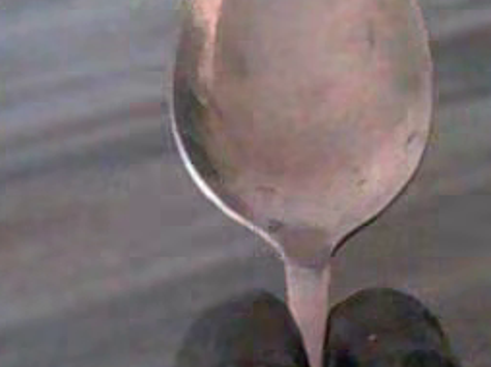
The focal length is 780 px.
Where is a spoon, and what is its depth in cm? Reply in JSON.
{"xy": [300, 45], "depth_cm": 12.0}
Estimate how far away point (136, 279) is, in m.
0.16
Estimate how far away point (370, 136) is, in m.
0.12
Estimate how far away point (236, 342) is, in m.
0.09
